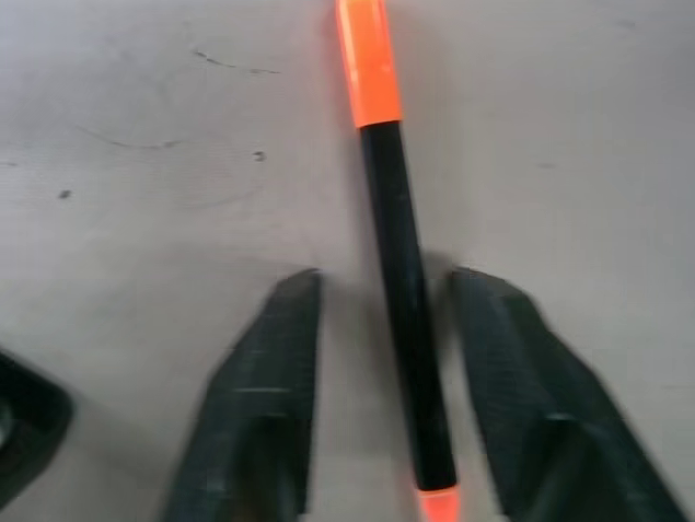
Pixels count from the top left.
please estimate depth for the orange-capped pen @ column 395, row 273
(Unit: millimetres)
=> Roughly 99 millimetres from the viewpoint.
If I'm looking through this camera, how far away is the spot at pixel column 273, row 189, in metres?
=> Maybe 0.098 metres.
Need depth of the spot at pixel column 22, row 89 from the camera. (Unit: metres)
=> I'd estimate 0.092 metres.
